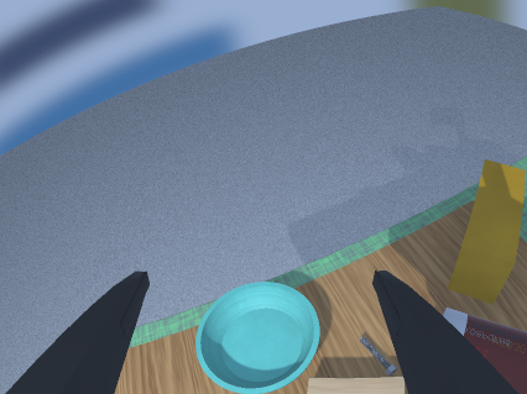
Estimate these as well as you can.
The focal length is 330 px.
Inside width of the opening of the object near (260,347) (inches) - 3.6 inches
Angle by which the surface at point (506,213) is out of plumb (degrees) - 90 deg
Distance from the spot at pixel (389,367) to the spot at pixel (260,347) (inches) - 4.1 inches
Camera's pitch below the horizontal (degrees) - 39 deg
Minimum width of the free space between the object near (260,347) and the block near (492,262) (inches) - 4.6 inches
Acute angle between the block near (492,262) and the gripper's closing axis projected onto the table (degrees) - 52 deg
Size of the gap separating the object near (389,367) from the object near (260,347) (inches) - 1.3 inches
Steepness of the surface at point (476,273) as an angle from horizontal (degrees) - 90 deg
